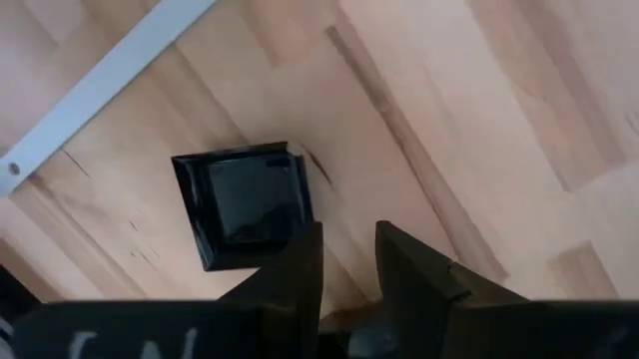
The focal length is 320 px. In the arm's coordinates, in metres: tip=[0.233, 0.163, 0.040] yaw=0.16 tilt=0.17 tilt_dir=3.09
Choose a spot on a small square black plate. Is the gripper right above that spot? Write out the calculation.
Small square black plate: at (243, 183)
Spot straight below the gripper: (361, 190)
Error right in the picture ≈ -0.058 m
Error up in the picture ≈ 0.002 m
Picture right, in the arm's axes = (cos(yaw), sin(yaw)) = (cos(0.16), sin(0.16)) = (0.987, 0.159)
Picture up, in the arm's axes = (-sin(yaw), cos(yaw)) = (-0.159, 0.987)
Move = error right × picture right + error up × picture up = -0.058 × (0.987, 0.159) + 0.002 × (-0.159, 0.987) = (-0.058, -0.007) m
New position = tip + move = (0.233, 0.163) + (-0.058, -0.007) = (0.175, 0.156) m
Distance to move = √((-0.058)² + (-0.007)²) = 0.058 m
Lined up (within 0.02 m)? 0.058 ≥ 0.02, so no
